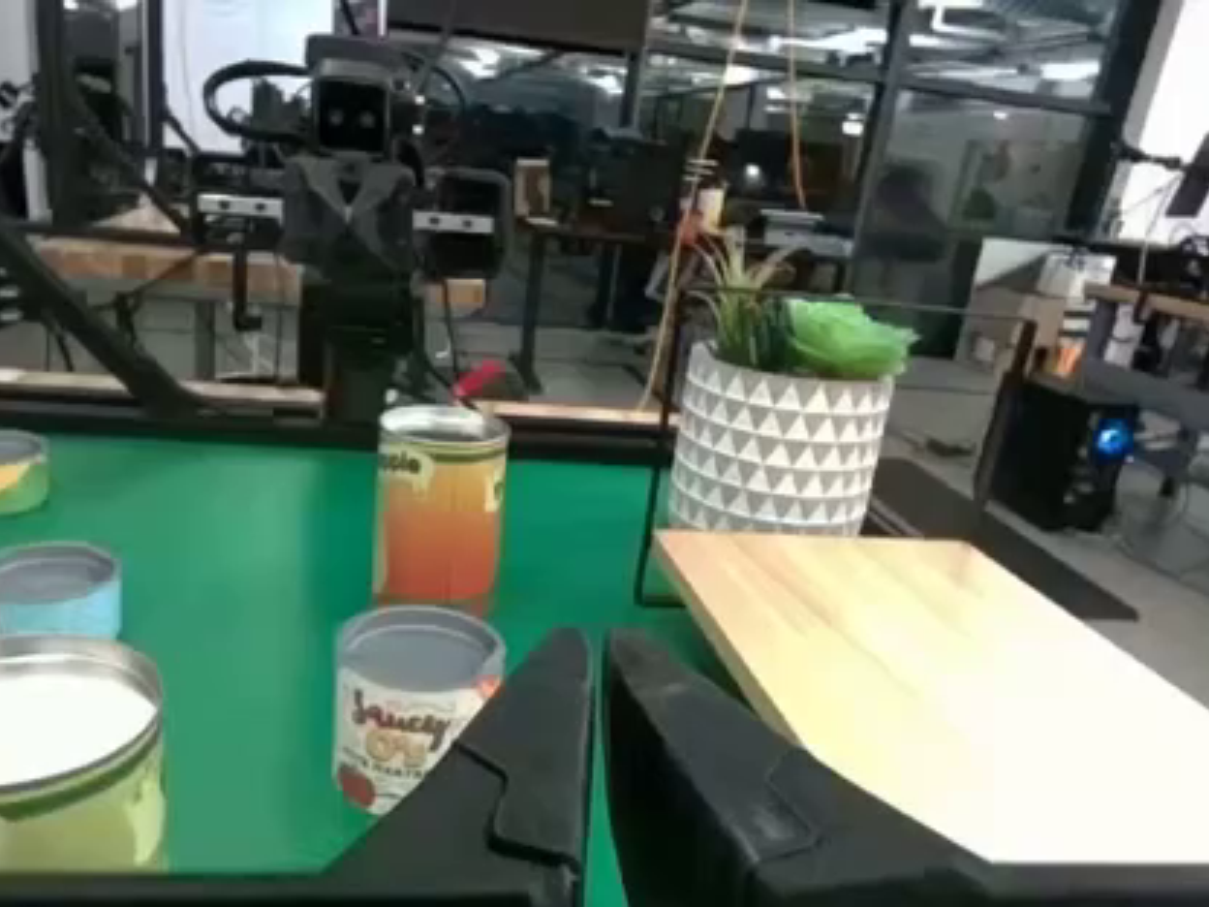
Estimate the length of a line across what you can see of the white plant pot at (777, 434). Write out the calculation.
Physical span ~ 11.9 cm
Opposite edges: (681, 434), (873, 468)
Span in the image = sqrt((873 - 681)**2 + (468 - 434)**2) = 195 px
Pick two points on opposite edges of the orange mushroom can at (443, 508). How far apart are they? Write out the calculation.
Physical span ~ 6.1 cm
Opposite edges: (378, 504), (500, 513)
Span in the image = sqrt((500 - 378)**2 + (513 - 504)**2) = 122 px
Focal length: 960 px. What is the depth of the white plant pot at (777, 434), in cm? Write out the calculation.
Depth = focal length * physical span / span in the image = 960 * 11.9 / 195 = 58.6 cm
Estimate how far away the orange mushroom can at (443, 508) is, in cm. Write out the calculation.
Depth = focal length * physical span / span in the image = 960 * 6.1 / 122 = 48.0 cm
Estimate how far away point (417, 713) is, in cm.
33.0
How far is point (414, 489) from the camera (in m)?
0.47
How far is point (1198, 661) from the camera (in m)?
2.52
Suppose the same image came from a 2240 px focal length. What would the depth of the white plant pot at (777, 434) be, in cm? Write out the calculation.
Depth = focal length * physical span / span in the image = 2240 * 11.9 / 195 = 136.7 cm
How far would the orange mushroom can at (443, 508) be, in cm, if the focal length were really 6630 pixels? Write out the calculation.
Depth = focal length * physical span / span in the image = 6630 * 6.1 / 122 = 331.5 cm
